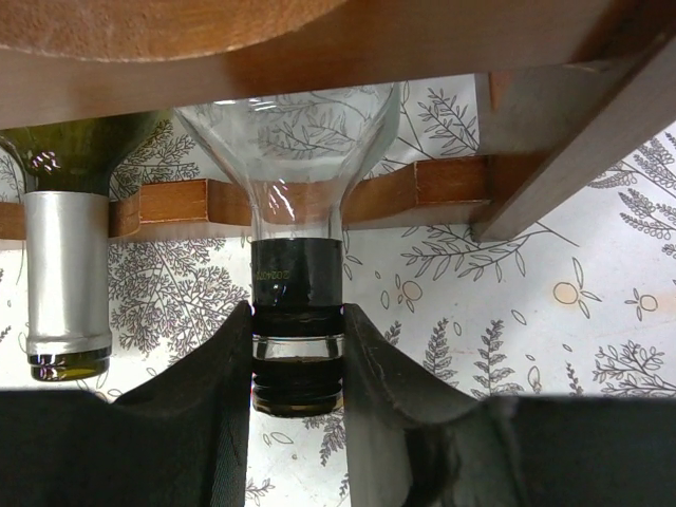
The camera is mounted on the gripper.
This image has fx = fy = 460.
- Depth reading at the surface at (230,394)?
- 3 inches
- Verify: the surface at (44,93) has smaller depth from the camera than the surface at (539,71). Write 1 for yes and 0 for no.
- 1
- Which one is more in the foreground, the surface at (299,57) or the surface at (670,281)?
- The surface at (299,57)
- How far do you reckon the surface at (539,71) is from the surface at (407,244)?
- 4 inches
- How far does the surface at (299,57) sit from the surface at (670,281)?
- 7 inches
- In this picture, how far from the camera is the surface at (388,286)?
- 7 inches
